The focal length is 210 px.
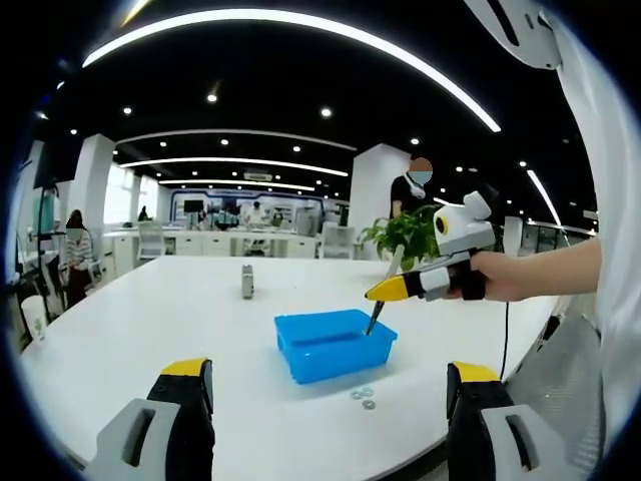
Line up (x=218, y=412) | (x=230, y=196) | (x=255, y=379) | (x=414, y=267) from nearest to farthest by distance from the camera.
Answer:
(x=218, y=412), (x=255, y=379), (x=414, y=267), (x=230, y=196)

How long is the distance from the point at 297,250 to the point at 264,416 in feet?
9.24

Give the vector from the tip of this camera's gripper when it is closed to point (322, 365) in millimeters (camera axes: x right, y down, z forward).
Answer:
(-17, 76, 136)

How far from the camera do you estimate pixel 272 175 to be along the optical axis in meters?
4.99

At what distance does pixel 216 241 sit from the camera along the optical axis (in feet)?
7.93

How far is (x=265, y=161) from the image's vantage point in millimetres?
4577

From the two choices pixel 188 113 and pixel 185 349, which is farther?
pixel 188 113

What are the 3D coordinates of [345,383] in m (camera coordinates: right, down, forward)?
(0.017, 0.168, 0.258)

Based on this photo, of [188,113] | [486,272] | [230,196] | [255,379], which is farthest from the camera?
[230,196]

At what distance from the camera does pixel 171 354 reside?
0.775 ft

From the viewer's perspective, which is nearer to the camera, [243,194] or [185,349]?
[185,349]

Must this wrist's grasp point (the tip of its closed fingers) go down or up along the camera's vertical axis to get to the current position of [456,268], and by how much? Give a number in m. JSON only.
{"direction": "up", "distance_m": 0.051}

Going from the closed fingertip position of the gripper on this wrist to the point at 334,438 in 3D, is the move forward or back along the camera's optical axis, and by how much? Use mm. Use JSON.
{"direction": "forward", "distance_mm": 47}

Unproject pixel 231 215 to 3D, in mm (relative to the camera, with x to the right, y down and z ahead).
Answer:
(-2634, -1193, 4988)

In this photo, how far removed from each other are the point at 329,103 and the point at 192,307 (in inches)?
120.60

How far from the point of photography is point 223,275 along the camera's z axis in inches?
28.27

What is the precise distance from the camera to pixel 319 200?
17.131 feet

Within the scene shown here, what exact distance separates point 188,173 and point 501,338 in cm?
702.3

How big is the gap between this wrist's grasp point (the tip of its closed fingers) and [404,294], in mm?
140

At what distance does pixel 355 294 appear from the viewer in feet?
2.22

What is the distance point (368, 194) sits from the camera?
3532 mm

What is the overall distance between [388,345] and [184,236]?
283.7cm

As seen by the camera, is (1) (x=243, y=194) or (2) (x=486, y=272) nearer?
(2) (x=486, y=272)

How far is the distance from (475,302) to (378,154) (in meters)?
3.30

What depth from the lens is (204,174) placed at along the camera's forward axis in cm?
485.9

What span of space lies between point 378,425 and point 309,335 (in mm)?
206

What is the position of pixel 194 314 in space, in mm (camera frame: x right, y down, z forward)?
(-305, 116, 386)
